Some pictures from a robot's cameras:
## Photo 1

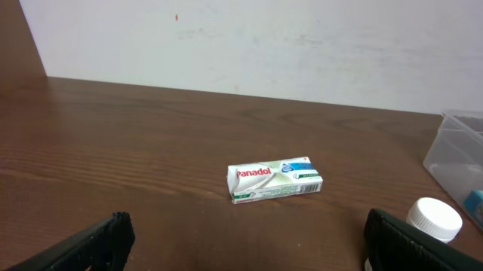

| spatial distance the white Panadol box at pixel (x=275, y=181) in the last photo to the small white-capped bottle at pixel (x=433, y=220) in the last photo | 17 cm |
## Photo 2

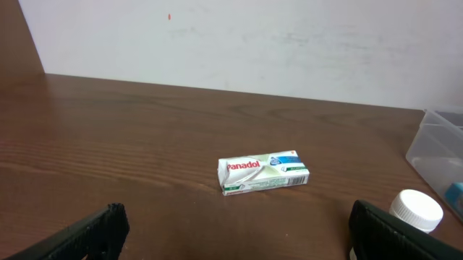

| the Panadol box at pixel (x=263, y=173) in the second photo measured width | 5 cm |
